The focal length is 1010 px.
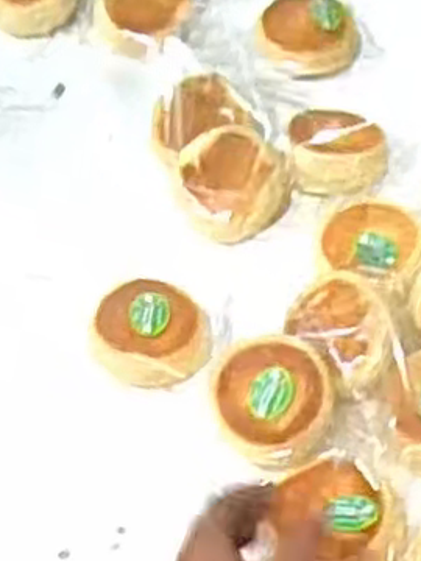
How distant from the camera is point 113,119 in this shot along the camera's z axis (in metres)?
0.96

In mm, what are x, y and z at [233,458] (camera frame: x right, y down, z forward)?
(16, 126, 708)

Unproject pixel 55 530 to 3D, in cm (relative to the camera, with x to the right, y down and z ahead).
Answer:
(-11.0, 17.7, 70.1)

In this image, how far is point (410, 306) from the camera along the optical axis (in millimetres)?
751

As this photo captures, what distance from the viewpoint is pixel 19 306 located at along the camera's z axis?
847mm

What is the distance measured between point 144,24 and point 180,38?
4.0 cm

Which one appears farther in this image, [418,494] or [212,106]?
[212,106]

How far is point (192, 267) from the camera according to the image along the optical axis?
847 millimetres

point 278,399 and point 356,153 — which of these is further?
point 356,153

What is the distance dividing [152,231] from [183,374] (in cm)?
16.4

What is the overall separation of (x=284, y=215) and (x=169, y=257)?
102 millimetres

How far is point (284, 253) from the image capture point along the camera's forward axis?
2.759 feet

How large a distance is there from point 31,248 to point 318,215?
24.9cm

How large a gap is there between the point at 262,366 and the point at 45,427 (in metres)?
0.18

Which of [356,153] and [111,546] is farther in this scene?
[356,153]

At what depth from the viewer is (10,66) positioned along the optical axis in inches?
39.40

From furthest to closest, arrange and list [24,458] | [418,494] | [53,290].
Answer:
[53,290]
[24,458]
[418,494]

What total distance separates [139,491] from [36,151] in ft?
1.23

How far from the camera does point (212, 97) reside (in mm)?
900

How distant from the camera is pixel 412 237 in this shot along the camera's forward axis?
0.81 meters

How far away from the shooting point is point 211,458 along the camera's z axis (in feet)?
2.34

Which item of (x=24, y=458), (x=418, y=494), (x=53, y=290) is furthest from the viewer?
(x=53, y=290)

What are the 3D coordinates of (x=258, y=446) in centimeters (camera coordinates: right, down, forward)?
(3.3, 11.6, 70.0)
